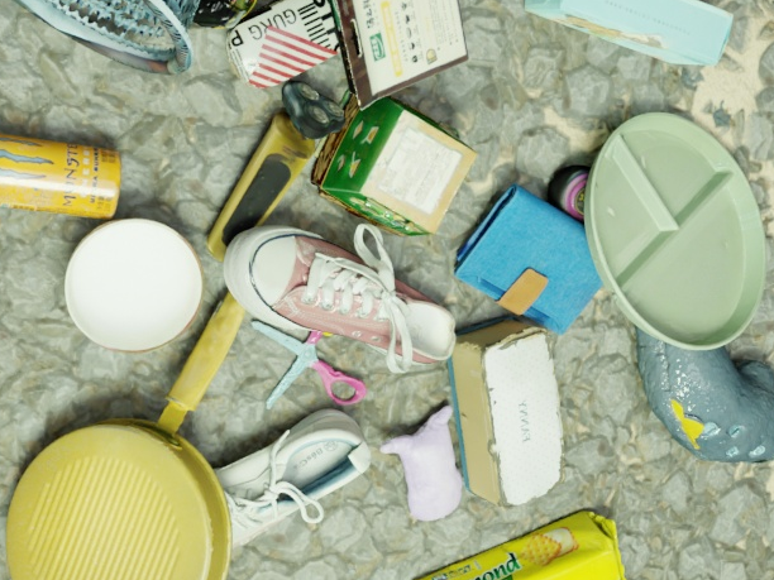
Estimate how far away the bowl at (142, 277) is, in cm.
97.2
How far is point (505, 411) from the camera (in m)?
1.069
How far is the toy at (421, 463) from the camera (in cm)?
110.7
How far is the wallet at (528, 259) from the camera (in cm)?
108.2
